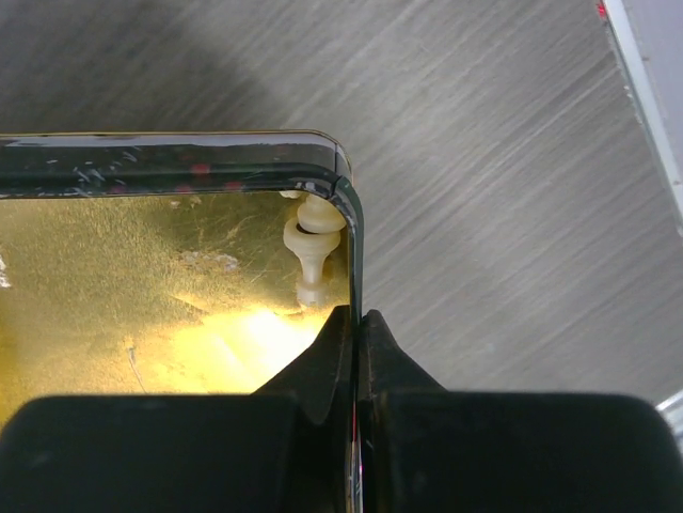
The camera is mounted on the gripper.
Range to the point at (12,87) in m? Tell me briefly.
Its depth is about 0.185 m.
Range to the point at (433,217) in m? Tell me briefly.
Its depth is about 0.249 m.
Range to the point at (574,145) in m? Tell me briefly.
Its depth is about 0.242 m.
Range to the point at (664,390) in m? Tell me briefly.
Its depth is about 0.372 m.
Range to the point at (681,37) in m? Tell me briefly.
Its depth is about 0.199 m.
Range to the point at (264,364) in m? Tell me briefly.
Its depth is about 0.187 m.
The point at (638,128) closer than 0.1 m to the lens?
No
